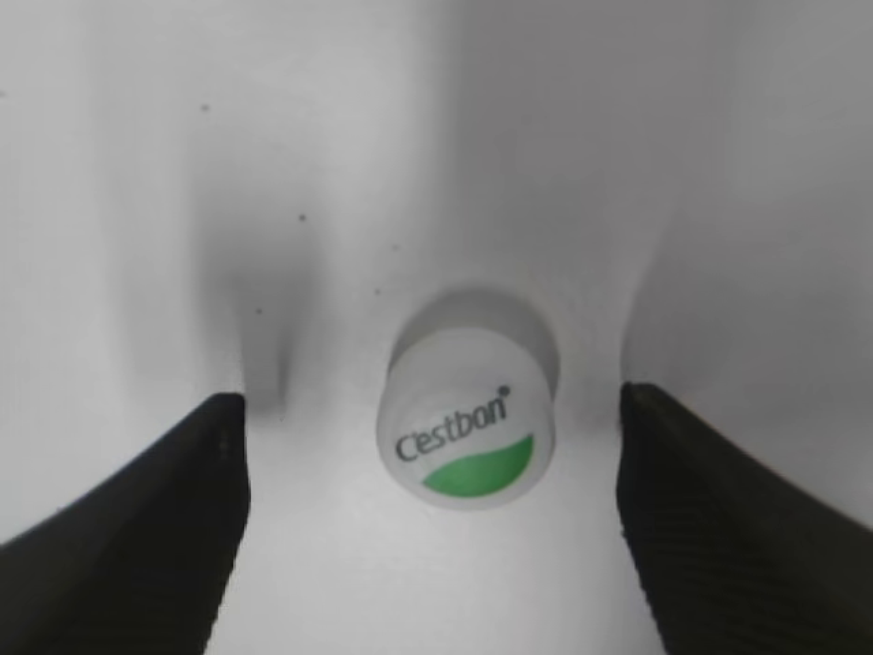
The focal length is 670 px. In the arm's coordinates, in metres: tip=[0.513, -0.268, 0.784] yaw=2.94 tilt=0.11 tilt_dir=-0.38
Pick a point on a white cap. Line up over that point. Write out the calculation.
White cap: pixel (471, 416)
Spot straight below the gripper: (433, 443)
Error right in the picture ≈ 0.006 m
Error up in the picture ≈ 0.008 m
Picture right, in the arm's axes = (cos(yaw), sin(yaw)) = (cos(2.94), sin(2.94)) = (-0.980, 0.200)
Picture up, in the arm's axes = (-sin(yaw), cos(yaw)) = (-0.200, -0.980)
Move = error right × picture right + error up × picture up = 0.006 × (-0.980, 0.200) + 0.008 × (-0.200, -0.980) = (-0.007, -0.007) m
New position = tip + move = (0.513, -0.268) + (-0.007, -0.007) = (0.506, -0.275) m
Distance to move = √((-0.007)² + (-0.007)²) = 0.010 m
Lined up to begin with (within 0.02 m)? 0.010 < 0.02, so yes
